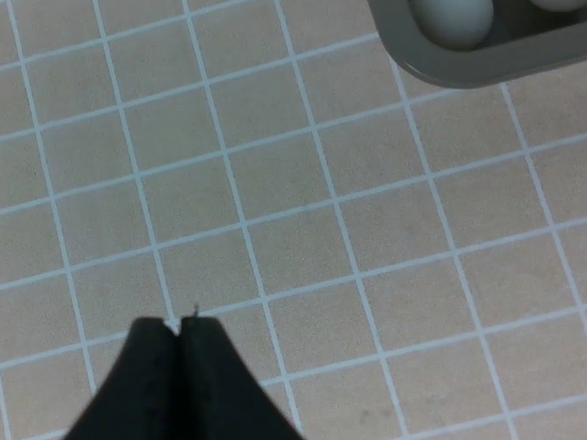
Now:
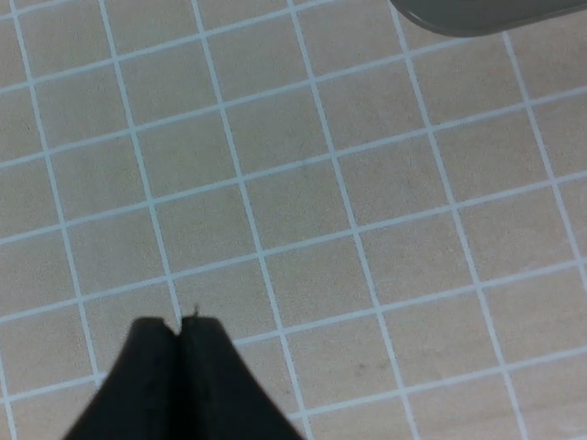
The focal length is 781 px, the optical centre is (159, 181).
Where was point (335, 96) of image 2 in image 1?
[337, 143]
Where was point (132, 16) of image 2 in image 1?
[137, 64]
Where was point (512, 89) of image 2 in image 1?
[511, 137]
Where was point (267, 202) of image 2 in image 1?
[270, 247]
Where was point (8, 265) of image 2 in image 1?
[13, 309]
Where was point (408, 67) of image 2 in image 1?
[408, 114]
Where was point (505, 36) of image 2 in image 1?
[502, 86]
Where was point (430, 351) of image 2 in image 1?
[434, 397]
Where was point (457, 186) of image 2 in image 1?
[458, 232]
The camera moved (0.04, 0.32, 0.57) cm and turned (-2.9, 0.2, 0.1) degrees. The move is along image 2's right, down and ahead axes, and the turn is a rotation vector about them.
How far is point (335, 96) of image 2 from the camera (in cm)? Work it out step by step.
In image 1: (337, 143)
Lens distortion: small
With the camera's turn undone = (337, 143) rotated by (2.9, -0.2, -0.1) degrees = (335, 103)
Parallax in y = 103 - 96 = 7 px, too small to triangulate
Estimated depth: about 39.7 cm
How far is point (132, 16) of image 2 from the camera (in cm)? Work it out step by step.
In image 1: (137, 64)
Lens distortion: small
With the camera's turn undone = (137, 64) rotated by (2.9, -0.2, -0.1) degrees = (134, 23)
Parallax in y = 23 - 16 = 7 px, too small to triangulate
Estimated depth: about 41.7 cm
